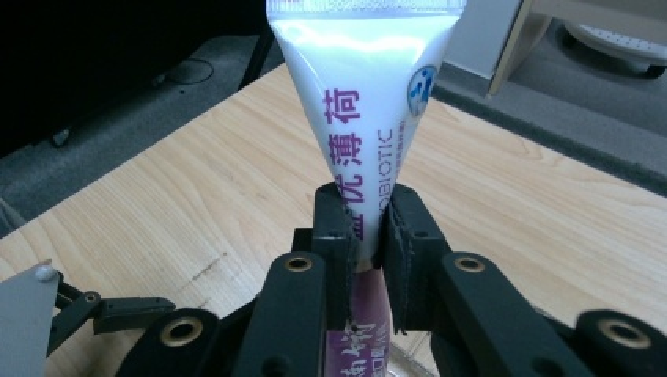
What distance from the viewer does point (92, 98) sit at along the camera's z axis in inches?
48.04

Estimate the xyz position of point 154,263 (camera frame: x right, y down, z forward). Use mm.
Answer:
(-134, 56, 255)

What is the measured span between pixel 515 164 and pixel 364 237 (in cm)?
26.9

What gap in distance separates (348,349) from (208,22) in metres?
1.611

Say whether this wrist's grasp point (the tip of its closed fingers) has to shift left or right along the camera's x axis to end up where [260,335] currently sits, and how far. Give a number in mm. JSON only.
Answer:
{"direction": "left", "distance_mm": 20}

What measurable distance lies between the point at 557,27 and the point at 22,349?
211.2 cm

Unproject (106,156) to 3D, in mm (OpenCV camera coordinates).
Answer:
(-810, -114, 1213)

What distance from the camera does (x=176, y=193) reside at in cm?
29.5

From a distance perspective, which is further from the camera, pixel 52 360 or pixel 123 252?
pixel 123 252

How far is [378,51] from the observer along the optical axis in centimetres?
7.1

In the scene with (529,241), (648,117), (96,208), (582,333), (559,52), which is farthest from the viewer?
(559,52)

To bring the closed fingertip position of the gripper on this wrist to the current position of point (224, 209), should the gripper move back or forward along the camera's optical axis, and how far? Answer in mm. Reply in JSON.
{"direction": "forward", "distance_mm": 171}

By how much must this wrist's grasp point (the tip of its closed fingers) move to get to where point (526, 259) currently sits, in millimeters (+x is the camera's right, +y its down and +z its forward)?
(134, 46, 138)

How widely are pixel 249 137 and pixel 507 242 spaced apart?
0.809 feet

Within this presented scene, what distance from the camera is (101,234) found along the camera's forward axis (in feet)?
0.890

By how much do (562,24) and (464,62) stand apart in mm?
753

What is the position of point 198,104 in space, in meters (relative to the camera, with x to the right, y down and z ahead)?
(-0.545, -0.341, 1.388)

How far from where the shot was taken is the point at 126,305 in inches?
7.93

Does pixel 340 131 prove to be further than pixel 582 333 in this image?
Yes

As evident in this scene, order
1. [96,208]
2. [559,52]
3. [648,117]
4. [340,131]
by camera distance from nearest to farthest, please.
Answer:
[340,131]
[96,208]
[648,117]
[559,52]

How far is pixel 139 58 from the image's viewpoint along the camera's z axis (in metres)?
1.278

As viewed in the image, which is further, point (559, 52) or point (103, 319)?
point (559, 52)

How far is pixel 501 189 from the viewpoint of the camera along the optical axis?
292mm

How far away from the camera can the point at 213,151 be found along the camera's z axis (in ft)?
1.070

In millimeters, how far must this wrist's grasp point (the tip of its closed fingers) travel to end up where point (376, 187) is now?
27

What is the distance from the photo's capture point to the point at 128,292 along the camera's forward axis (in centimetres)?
24.1

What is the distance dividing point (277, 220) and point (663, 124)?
1550mm
